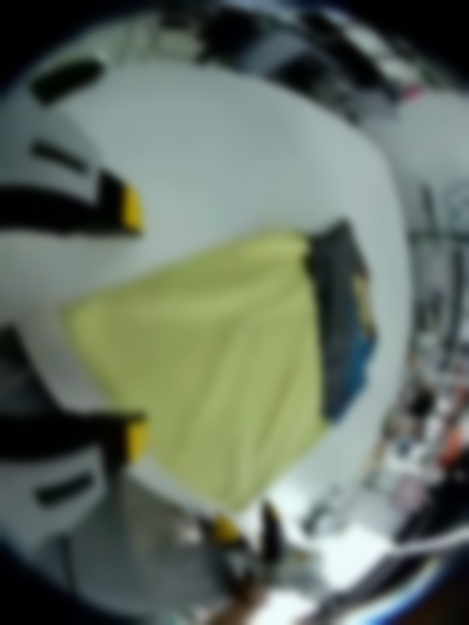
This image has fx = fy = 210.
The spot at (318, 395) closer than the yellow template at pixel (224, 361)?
No
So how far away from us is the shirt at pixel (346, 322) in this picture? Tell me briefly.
It's 12 inches away.
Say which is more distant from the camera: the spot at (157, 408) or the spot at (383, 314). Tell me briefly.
The spot at (383, 314) is more distant.
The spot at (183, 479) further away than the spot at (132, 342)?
Yes
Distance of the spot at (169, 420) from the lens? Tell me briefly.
6 inches, roughly.
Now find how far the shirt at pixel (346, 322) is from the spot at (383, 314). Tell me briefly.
Somewhere around 10 inches.
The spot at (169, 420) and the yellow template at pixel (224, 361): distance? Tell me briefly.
It's about 3 inches.
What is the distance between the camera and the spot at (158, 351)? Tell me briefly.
The camera is 6 inches from the spot at (158, 351).
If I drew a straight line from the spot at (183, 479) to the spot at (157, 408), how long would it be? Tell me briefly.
4 inches or so.
